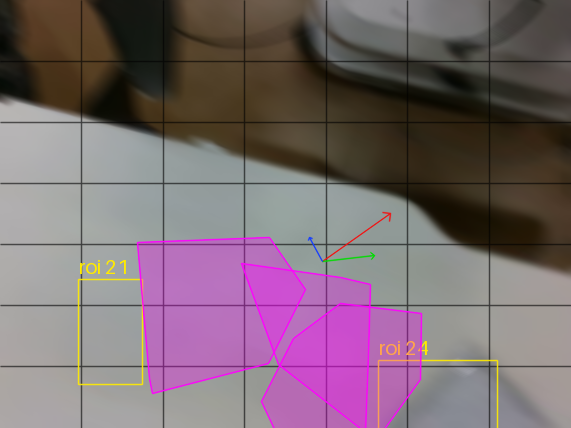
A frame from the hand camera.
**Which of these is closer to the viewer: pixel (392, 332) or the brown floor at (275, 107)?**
pixel (392, 332)

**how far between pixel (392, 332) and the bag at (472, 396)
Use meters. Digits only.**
0.080

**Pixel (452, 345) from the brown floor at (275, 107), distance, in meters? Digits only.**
0.903

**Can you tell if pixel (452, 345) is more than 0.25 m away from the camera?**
yes

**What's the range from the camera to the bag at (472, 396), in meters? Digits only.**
0.431

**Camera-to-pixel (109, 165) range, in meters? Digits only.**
0.421

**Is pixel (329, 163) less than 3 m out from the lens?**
yes

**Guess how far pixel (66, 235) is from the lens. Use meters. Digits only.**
0.425

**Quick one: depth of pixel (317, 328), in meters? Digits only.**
0.429

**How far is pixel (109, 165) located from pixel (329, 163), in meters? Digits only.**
0.862

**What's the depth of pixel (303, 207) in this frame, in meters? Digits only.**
0.424

